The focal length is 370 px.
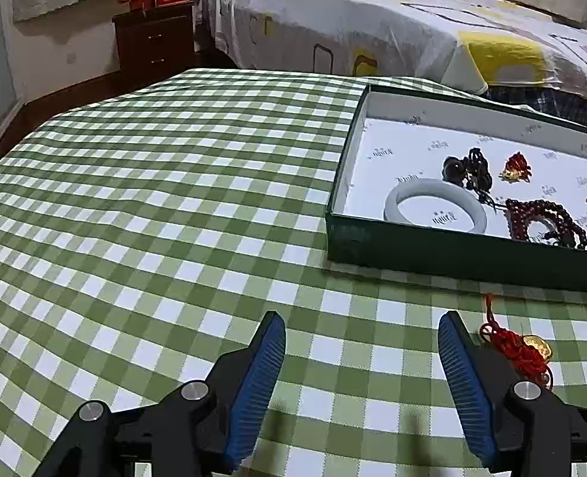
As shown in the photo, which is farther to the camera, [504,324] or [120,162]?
[120,162]

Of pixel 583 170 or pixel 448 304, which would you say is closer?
pixel 448 304

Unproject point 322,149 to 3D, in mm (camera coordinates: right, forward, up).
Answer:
(23, 298, 74)

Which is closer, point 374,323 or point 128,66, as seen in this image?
point 374,323

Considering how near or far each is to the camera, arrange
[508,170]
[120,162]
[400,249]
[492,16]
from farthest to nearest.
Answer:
1. [492,16]
2. [120,162]
3. [508,170]
4. [400,249]

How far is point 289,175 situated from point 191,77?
0.37 metres

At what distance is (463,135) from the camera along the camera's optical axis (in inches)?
12.39

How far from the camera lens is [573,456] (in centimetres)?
5.4

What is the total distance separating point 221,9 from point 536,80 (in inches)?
61.18

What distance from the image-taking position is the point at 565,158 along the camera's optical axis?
0.29 meters

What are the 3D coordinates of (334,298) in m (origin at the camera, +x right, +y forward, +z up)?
(0.021, 0.186, -0.031)

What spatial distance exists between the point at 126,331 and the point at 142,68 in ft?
6.62

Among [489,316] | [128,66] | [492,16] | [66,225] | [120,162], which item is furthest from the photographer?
[128,66]

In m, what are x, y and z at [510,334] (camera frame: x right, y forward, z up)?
(0.099, 0.145, -0.046)

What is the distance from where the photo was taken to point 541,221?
8.63 inches

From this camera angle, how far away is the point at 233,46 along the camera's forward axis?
56.33 inches

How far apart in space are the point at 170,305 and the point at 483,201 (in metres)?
0.22

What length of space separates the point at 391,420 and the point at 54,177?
0.34 m

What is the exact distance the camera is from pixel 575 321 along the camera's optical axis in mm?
158

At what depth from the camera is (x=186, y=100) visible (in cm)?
39.7

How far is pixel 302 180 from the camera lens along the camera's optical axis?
10.44 inches

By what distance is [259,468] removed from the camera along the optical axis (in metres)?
0.12

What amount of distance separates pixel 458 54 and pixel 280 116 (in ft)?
0.97
